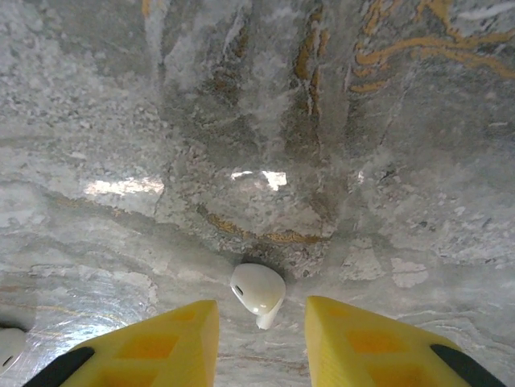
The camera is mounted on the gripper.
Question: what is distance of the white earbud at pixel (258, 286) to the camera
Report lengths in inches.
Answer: 3.9 inches

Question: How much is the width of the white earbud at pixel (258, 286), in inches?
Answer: 0.6 inches

